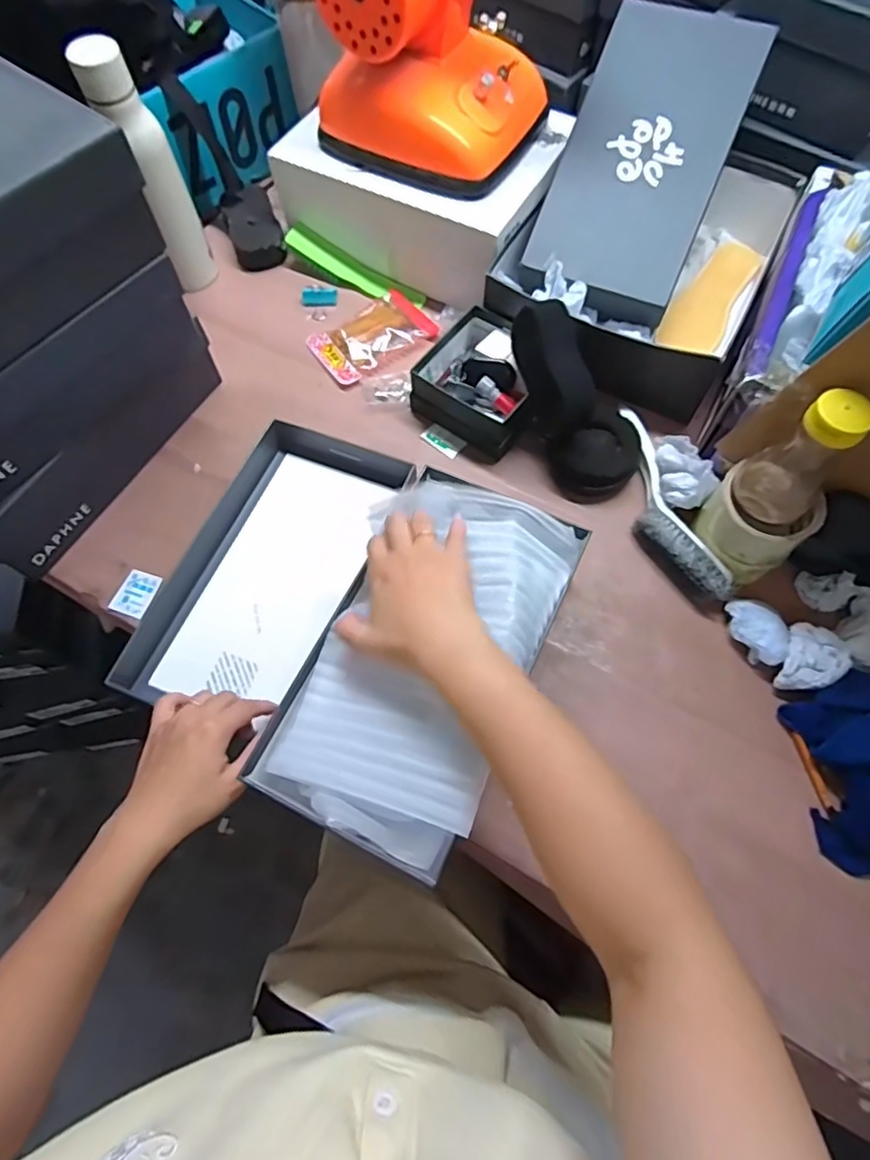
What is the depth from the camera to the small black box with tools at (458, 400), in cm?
62.5
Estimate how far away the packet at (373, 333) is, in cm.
69.0
